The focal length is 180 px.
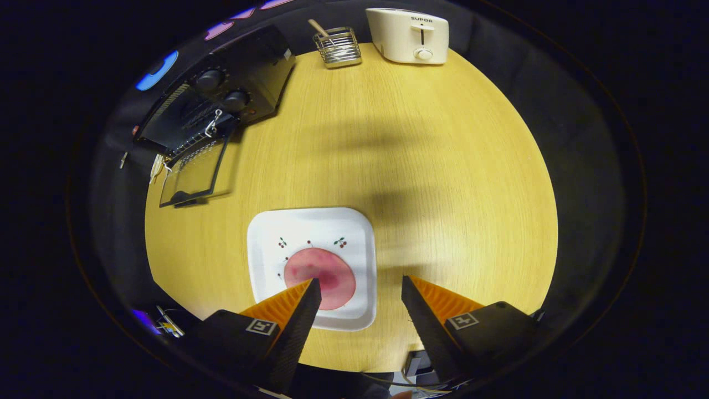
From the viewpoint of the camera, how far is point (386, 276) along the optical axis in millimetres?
188

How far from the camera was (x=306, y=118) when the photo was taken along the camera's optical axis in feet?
0.765

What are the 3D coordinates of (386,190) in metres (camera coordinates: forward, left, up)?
(0.202, -0.030, 0.020)

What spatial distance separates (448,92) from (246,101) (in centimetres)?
30.8

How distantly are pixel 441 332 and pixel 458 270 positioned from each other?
0.138 m

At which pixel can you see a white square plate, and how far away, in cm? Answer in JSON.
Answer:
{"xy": [310, 227], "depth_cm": 20.1}

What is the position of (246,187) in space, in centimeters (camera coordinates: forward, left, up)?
(23.1, 16.8, 3.4)

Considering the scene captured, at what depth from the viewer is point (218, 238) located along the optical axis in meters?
0.228

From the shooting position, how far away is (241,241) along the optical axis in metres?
0.220

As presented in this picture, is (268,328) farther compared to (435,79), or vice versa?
(435,79)

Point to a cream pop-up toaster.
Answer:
(410,36)

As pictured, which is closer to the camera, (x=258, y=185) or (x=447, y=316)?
(x=447, y=316)

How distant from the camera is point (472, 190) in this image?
188mm

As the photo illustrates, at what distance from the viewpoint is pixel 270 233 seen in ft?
0.680

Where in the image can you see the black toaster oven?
[221, 94]

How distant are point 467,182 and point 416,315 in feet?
0.573

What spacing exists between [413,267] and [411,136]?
18.1 centimetres

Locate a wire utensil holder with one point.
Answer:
(338, 47)

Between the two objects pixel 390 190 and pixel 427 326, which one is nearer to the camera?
pixel 427 326

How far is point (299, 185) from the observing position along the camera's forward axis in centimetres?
21.7

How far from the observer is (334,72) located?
0.246 metres
